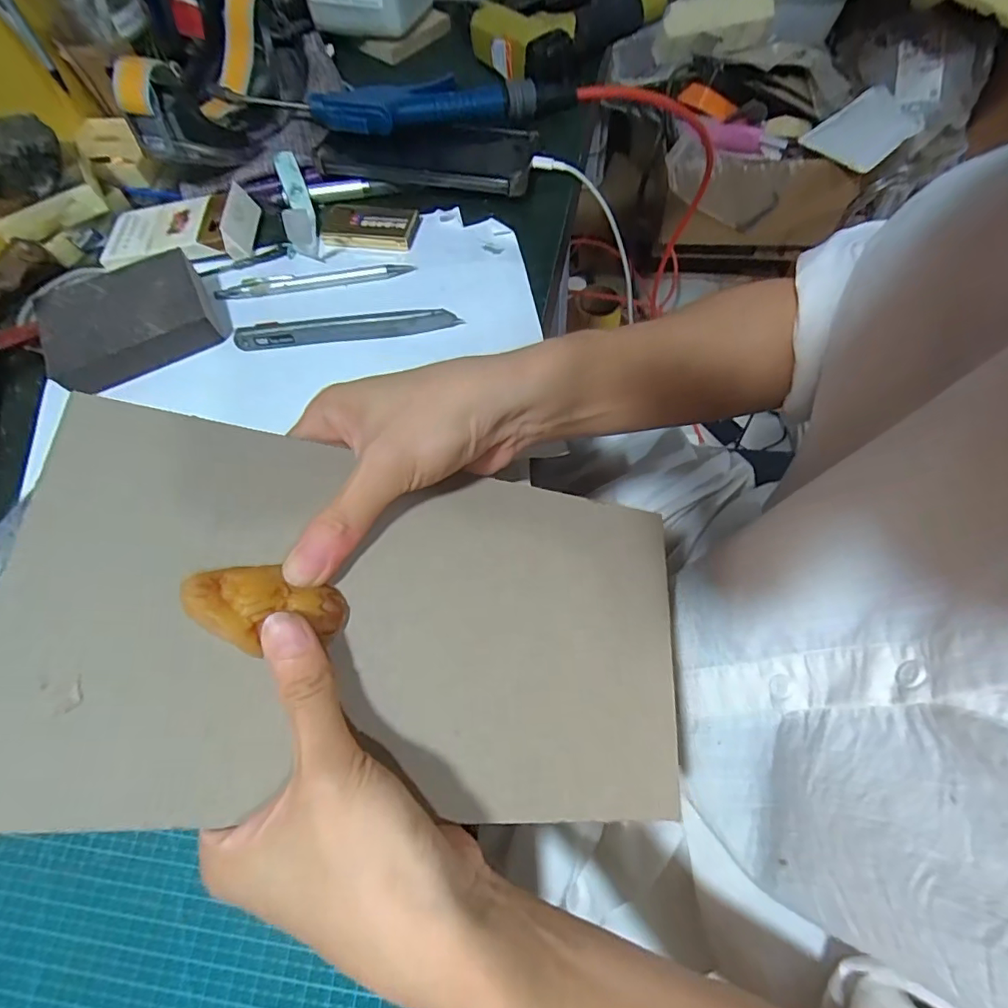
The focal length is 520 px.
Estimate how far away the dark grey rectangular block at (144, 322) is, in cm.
34.4
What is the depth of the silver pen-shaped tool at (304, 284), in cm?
37.2
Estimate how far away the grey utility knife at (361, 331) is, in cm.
34.0
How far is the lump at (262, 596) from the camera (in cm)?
19.6
